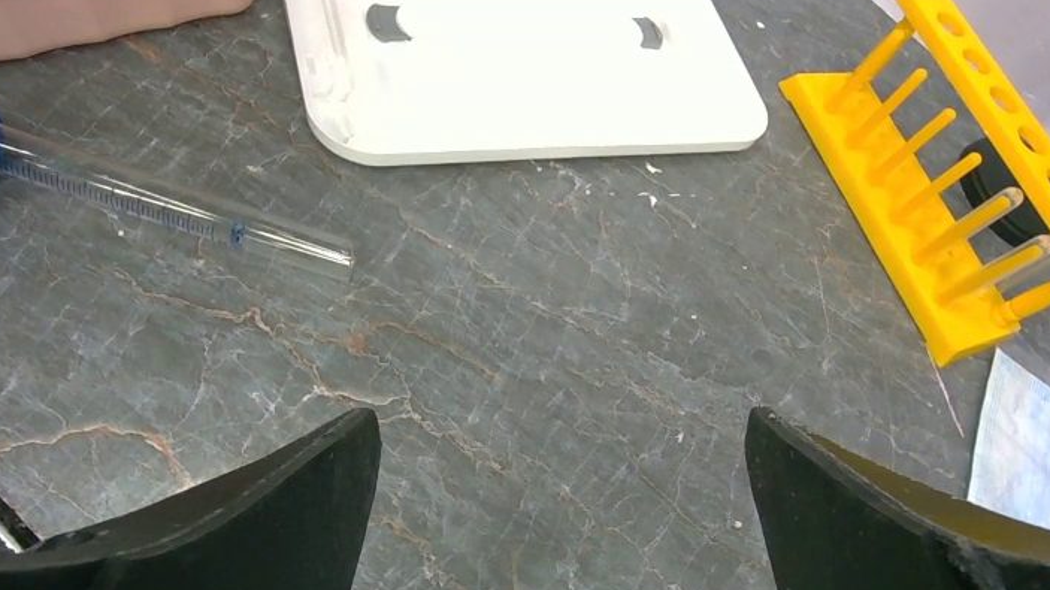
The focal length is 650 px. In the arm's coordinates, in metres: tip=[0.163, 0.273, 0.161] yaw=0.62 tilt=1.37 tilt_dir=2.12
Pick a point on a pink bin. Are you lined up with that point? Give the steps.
Pink bin: at (2, 23)
Going straight down, the gripper lands at: (459, 537)
Error right in the image ≈ -0.220 m
Error up in the image ≈ 0.200 m
Image right, in the arm's axes = (cos(yaw), sin(yaw)) = (cos(0.62), sin(0.62)) = (0.814, 0.581)
Image up, in the arm's axes = (-sin(yaw), cos(yaw)) = (-0.581, 0.814)
Move = error right × image right + error up × image up = -0.220 × (0.814, 0.581) + 0.200 × (-0.581, 0.814) = (-0.295, 0.035) m
Target = tip + move = (0.163, 0.273) + (-0.295, 0.035) = (-0.132, 0.308) m
Length of the move = √((-0.295)² + 0.035²) = 0.297 m
Lined up (within 0.02 m)? 0.297 ≥ 0.02, so no
